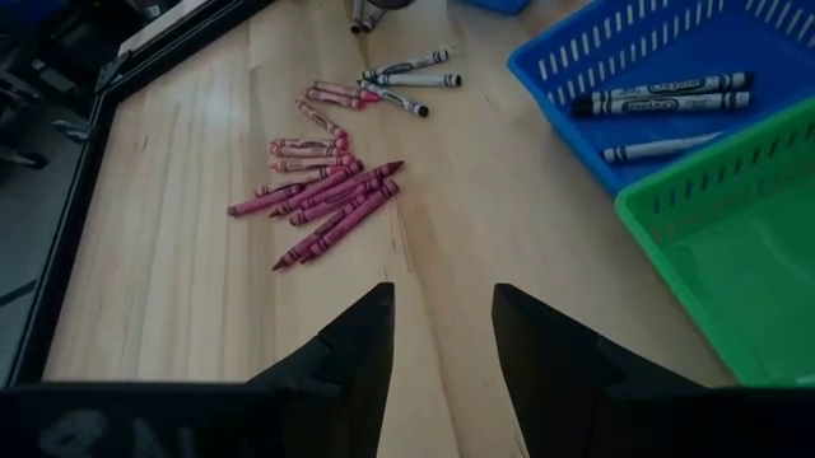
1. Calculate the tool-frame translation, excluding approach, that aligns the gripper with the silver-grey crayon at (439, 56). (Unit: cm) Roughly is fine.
It's 1 centimeter to the right and 8 centimeters up in the gripper's frame.
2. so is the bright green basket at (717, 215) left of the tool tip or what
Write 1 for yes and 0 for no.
0
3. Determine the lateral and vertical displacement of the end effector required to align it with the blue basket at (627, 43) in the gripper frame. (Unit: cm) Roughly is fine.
To line the gripper up with the blue basket at (627, 43) in its own frame, it should move 12 centimeters to the right and 8 centimeters up.
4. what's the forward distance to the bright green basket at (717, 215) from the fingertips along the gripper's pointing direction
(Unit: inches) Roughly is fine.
Approximately 4 inches.
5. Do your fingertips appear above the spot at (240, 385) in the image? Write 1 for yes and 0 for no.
1.
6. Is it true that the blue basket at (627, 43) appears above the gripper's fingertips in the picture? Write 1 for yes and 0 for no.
1.
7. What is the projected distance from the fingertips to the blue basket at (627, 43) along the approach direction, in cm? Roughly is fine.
Approximately 18 centimeters.
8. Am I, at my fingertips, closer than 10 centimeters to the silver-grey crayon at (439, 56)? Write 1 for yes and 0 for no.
0
